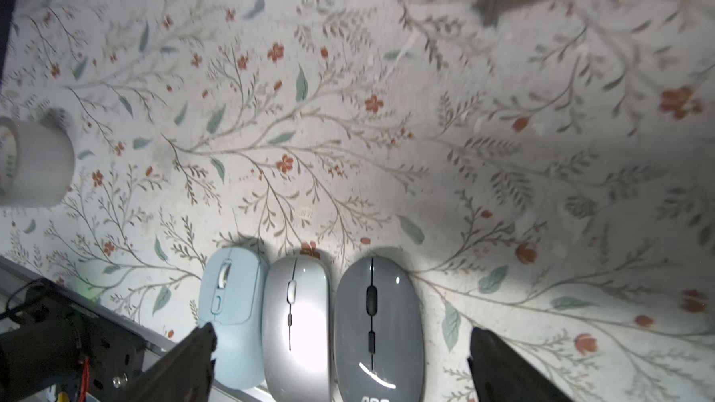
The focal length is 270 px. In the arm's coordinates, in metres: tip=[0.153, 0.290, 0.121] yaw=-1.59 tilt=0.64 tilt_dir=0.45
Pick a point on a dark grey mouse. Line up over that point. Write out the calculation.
Dark grey mouse: at (379, 334)
Going straight down, the gripper lands at: (391, 285)
Error right in the picture ≈ -0.007 m
Error up in the picture ≈ -0.028 m
Picture right, in the arm's axes = (cos(yaw), sin(yaw)) = (cos(-1.59), sin(-1.59)) = (-0.019, -1.000)
Picture up, in the arm's axes = (-sin(yaw), cos(yaw)) = (1.000, -0.019)
Move = error right × picture right + error up × picture up = -0.007 × (-0.019, -1.000) + (-0.028) × (1.000, -0.019) = (-0.028, 0.008) m
Goal = tip + move = (0.153, 0.290) + (-0.028, 0.008) = (0.125, 0.298) m
Distance to move = √((-0.028)² + 0.008²) = 0.029 m
Lined up already (within 0.02 m)? 0.029 ≥ 0.02, so no
